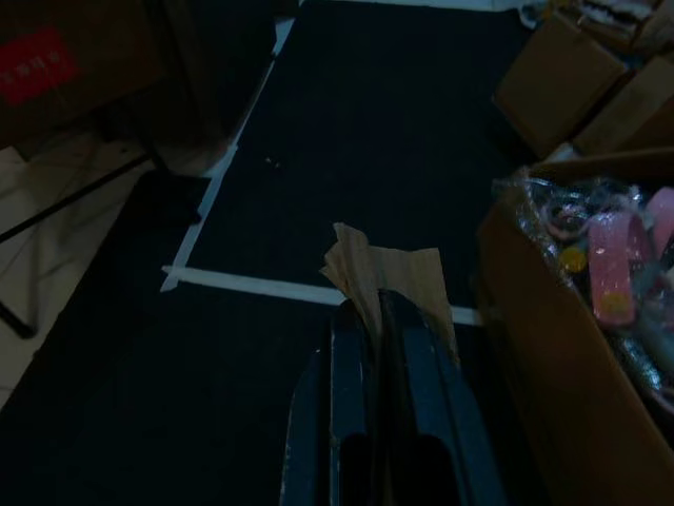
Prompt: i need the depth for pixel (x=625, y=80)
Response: 86.5cm or so.

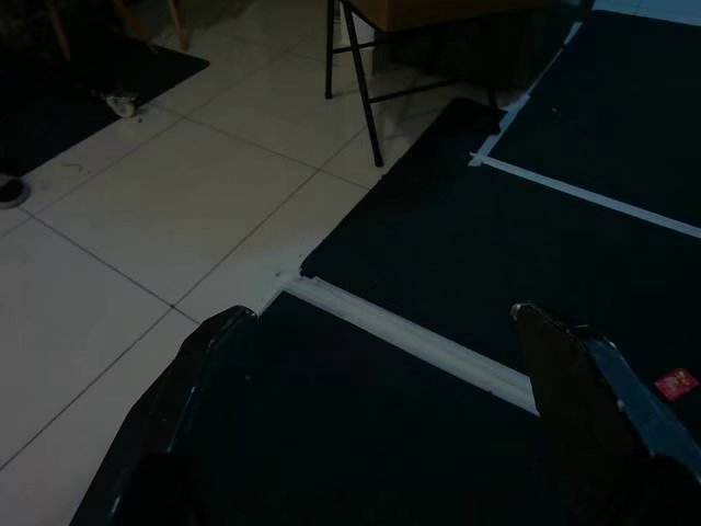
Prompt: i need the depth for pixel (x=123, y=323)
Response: 96.3cm or so.

